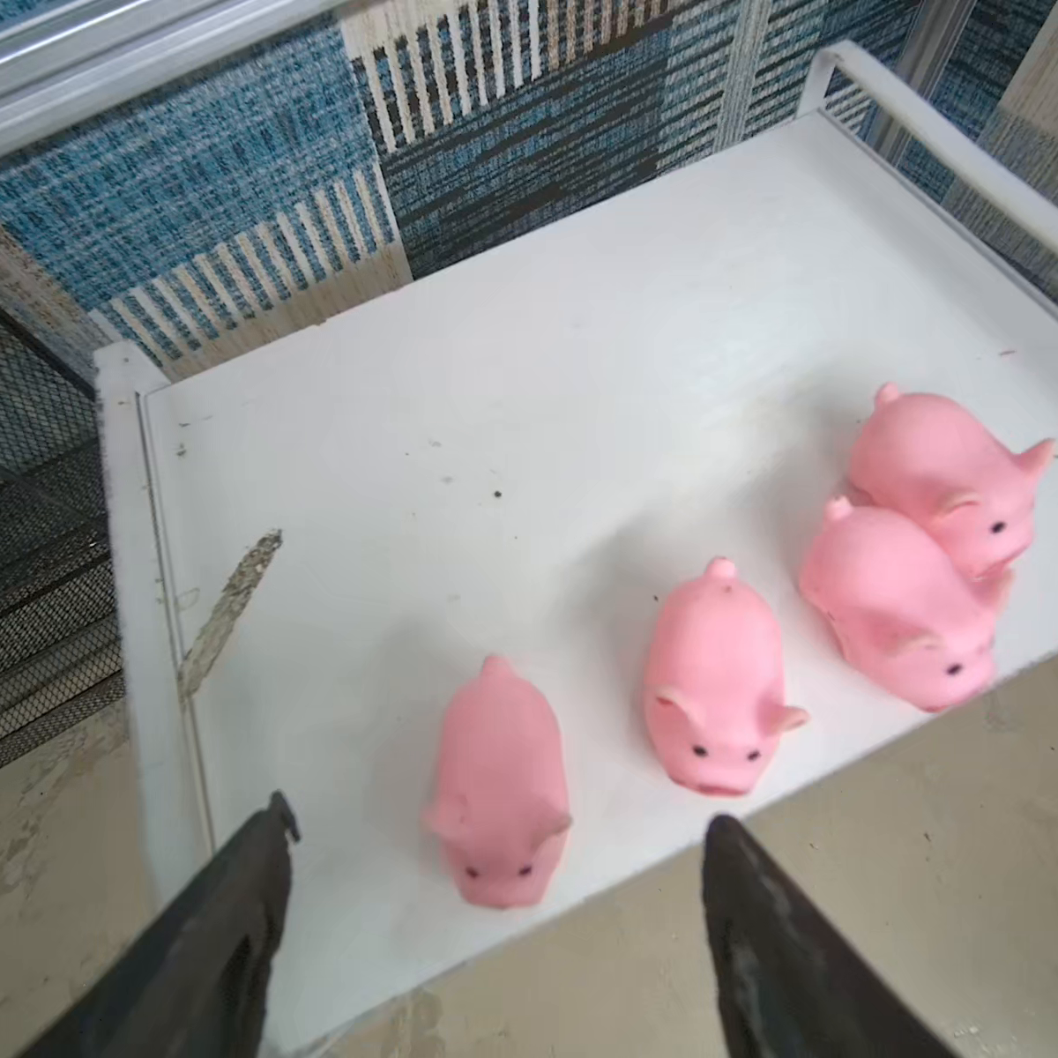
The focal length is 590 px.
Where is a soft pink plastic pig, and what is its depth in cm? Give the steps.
Pixel: (498, 817)
Opposite edges: (436, 769), (567, 798)
Apparent span = √((567 − 436)² + (798 − 769)²) = 134 px
Physical span ≈ 2.9 cm
Distance from the camera = focal length × physical span ÷ apparent span = 590 × 2.9 ÷ 134 = 12.8 cm
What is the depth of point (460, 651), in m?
0.17
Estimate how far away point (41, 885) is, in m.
0.47
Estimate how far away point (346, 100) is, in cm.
37.2
